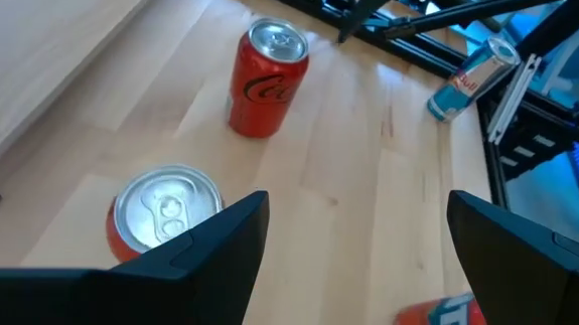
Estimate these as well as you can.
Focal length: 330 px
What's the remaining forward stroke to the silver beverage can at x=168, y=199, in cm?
6.4

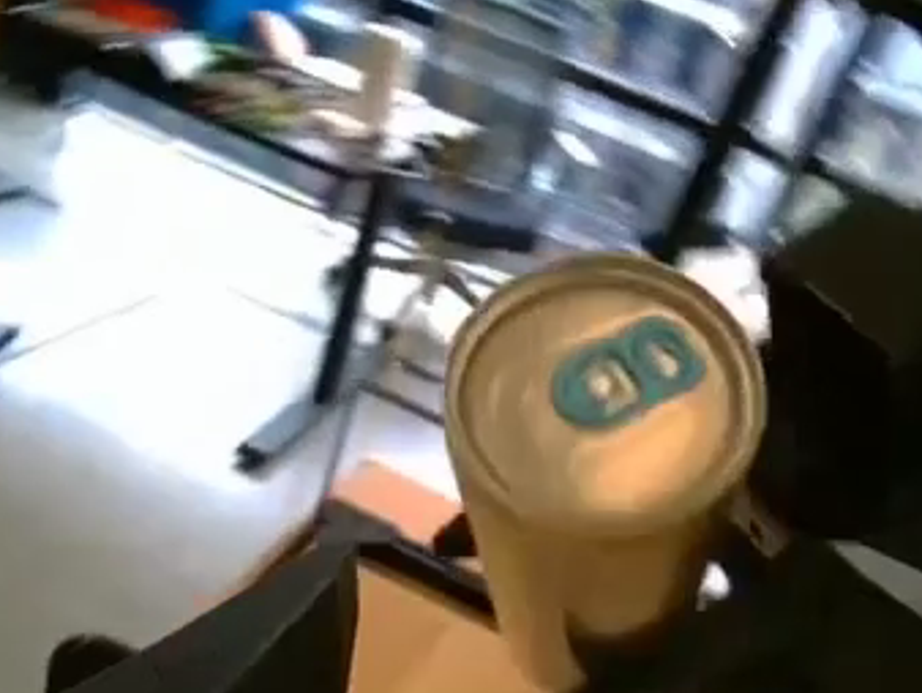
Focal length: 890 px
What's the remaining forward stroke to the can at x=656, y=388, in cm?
5.4

